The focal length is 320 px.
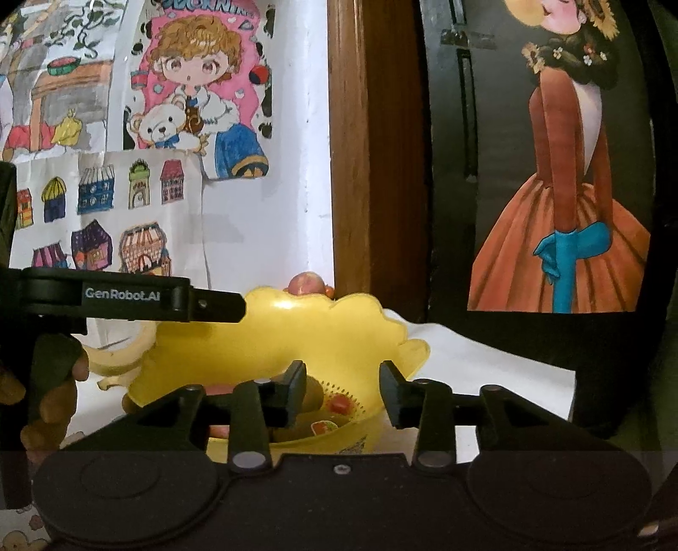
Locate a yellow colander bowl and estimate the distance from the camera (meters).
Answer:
(339, 339), 0.310 meters

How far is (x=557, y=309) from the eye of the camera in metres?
0.687

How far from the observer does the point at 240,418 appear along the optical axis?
71 mm

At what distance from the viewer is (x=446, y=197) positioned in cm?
65.2

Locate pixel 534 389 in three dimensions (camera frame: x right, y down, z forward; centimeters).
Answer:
(22.1, 11.1, 30.3)

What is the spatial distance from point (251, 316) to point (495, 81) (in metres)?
0.707

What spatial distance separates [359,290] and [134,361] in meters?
0.388

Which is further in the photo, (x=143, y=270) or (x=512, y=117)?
(x=512, y=117)

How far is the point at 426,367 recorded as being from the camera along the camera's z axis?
365 millimetres

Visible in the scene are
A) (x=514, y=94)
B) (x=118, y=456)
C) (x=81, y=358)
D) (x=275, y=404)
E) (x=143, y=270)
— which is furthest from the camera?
(x=514, y=94)

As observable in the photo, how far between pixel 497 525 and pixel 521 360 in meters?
0.392

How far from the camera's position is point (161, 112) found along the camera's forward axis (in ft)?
1.107

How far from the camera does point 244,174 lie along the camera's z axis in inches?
18.64

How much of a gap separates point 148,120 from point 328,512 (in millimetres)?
472

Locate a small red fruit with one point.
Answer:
[339, 403]

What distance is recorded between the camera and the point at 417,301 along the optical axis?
71.9cm

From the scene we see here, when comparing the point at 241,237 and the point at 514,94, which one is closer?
the point at 241,237

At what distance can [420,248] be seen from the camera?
68.6 centimetres

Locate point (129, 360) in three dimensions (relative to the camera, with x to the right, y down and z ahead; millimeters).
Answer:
(-272, 87, 333)
